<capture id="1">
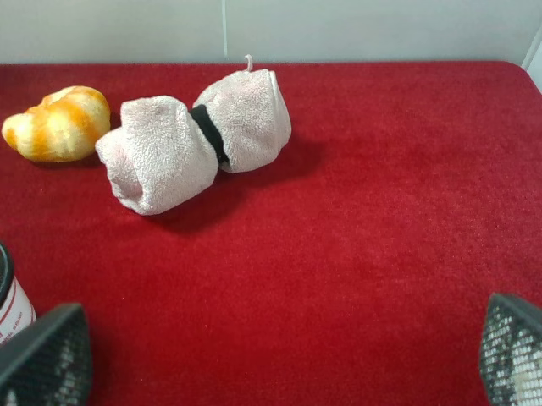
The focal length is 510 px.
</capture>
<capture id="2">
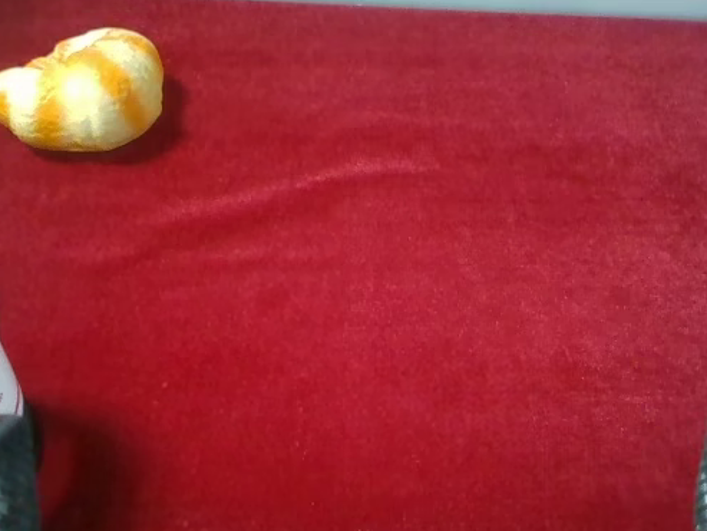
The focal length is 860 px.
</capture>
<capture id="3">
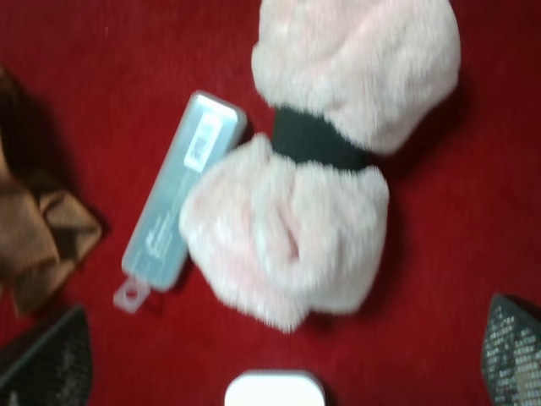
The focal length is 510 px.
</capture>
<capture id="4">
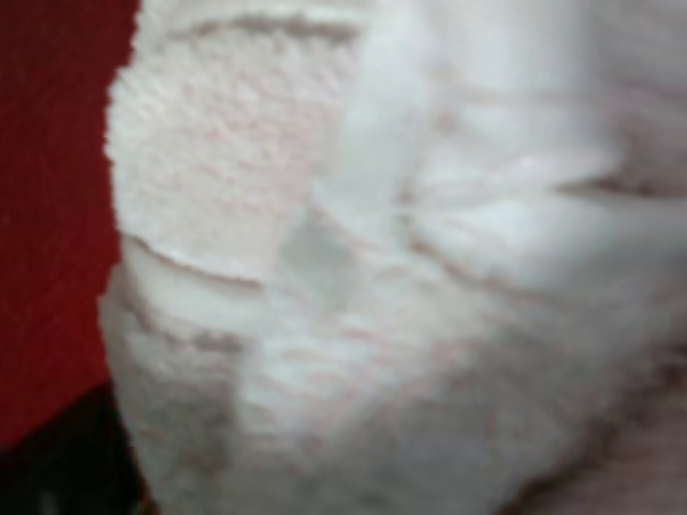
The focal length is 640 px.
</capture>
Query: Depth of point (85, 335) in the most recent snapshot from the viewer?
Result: The camera is 5.8 in from point (85, 335) in the most recent snapshot.
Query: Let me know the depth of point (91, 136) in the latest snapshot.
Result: It's about 4.9 in away.
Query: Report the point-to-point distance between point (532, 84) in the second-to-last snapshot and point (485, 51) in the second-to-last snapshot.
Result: Around 1.2 in, point to point.
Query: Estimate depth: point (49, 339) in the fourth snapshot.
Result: Looks like 5.8 in.
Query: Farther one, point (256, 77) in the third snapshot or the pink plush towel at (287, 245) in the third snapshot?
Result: My answer is point (256, 77) in the third snapshot.
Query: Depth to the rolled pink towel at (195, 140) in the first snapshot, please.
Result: Maybe 17.9 in.
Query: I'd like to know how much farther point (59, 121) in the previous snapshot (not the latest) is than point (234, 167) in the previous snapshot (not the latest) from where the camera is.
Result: It's 3.1 in deeper.
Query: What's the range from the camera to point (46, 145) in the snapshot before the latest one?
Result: 13.3 in, roughly.
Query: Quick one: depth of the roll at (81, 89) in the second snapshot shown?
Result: Around 20.4 in.
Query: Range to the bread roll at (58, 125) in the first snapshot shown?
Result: 20.1 in from the camera.
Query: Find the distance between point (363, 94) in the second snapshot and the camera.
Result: The camera is 23.2 in from point (363, 94) in the second snapshot.
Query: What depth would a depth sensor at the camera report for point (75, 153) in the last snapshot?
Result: The depth is 5.0 in.
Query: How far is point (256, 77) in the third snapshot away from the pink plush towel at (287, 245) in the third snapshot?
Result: The distance is about 3.5 in.
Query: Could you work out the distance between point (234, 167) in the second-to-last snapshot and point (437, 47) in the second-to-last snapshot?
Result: Best guess: 4.2 in.
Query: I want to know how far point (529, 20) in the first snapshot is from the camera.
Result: Around 26.8 in.
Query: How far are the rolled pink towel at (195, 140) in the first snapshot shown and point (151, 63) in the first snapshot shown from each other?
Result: Just about 11.2 in.
